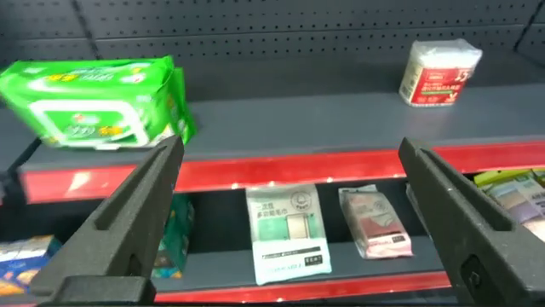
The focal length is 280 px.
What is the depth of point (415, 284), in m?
0.68
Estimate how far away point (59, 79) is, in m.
0.34
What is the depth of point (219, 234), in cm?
79.5
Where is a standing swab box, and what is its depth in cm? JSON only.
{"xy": [438, 72], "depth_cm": 40.1}
